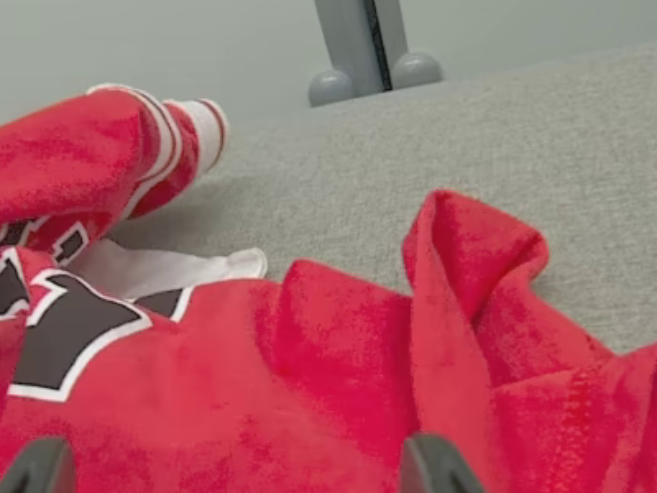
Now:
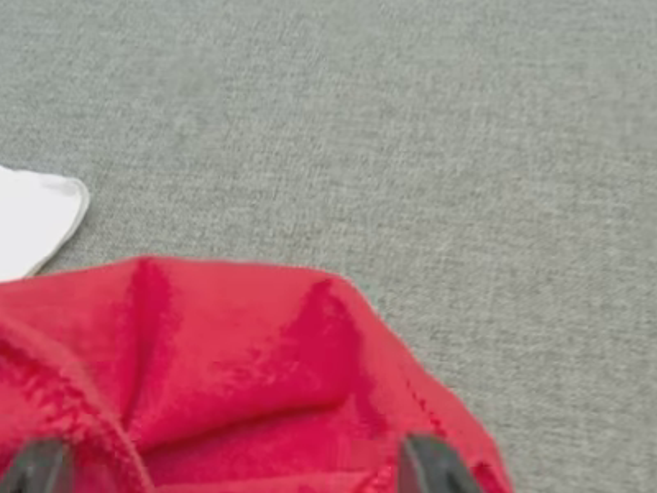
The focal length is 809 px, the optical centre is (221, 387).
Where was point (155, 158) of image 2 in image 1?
[264, 236]
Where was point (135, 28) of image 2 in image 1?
[232, 169]
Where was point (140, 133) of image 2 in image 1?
[250, 225]
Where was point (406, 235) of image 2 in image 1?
hidden
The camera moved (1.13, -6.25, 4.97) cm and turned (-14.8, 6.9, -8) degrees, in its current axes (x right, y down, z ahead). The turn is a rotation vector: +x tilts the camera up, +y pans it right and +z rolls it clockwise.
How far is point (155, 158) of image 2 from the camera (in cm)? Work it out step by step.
In image 1: (264, 236)
Lens distortion: small
With the camera's turn undone = (264, 236) rotated by (14.8, -6.9, 8) degrees = (204, 5)
Shift in y = 5 - 158 = -153 px
Pixels from centre = 5 - 387 = -382 px
Depth = (focal length × move down - pixels from centre × move ahead) / shift = (809 × (-6.25) - (-382) × 4.97) / (-153) = (-5056.25 - (-1898.54)) / (-153) = -3157.71 / (-153) = 20.6 cm
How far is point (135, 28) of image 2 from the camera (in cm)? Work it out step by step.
In image 1: (232, 169)
Lens distortion: small
With the camera's turn undone = (232, 169) rotated by (14.8, -6.9, 8) degrees = (179, -82)
Shift in y = -82 - 28 = -110 px
Pixels from centre = -82 - 387 = -469 px
Depth = (focal length × move down - pixels from centre × move ahead) / shift = (809 × (-6.25) - (-469) × 4.97) / (-110) = (-5056.25 - (-2330.93)) / (-110) = -2725.32 / (-110) = 24.8 cm
